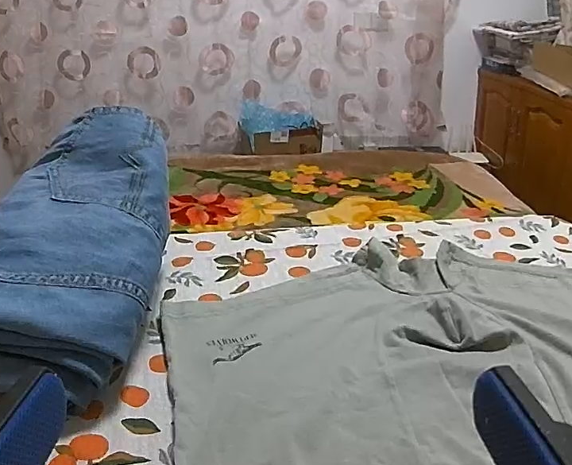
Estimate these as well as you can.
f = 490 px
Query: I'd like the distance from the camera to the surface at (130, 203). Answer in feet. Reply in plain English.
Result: The surface at (130, 203) has a depth from the camera of 1.2 ft.
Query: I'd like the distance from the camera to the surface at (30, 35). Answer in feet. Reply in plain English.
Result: The surface at (30, 35) is at a depth of 6.0 ft.
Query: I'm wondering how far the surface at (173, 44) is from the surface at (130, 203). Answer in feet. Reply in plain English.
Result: The estimated distance from the surface at (173, 44) to the surface at (130, 203) is 5.9 ft.
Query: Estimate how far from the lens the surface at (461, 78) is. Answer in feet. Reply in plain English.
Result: From the lens, the surface at (461, 78) is about 7.0 ft away.
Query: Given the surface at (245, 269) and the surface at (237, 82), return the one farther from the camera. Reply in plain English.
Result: Of the surface at (245, 269) and the surface at (237, 82), the one farther from the camera is the surface at (237, 82).
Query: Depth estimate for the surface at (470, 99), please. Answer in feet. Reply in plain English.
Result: Along the camera's viewing axis, the surface at (470, 99) is 7.1 ft out.
